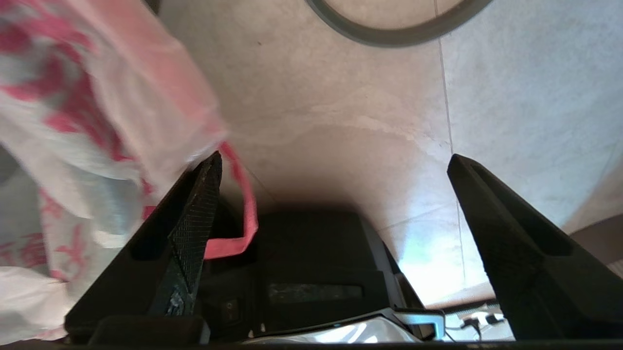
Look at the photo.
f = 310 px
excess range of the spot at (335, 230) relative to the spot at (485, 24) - 11 cm.
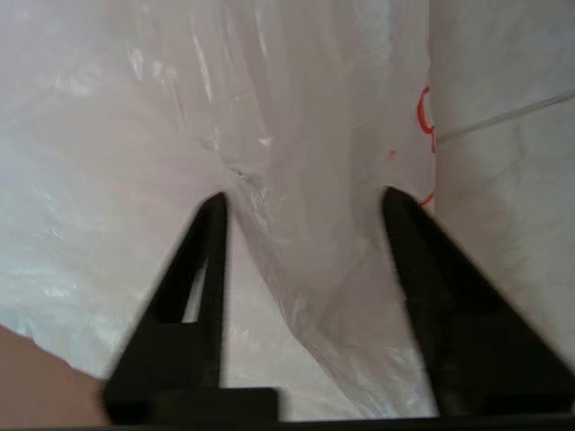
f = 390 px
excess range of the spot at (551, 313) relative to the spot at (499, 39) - 8 cm.
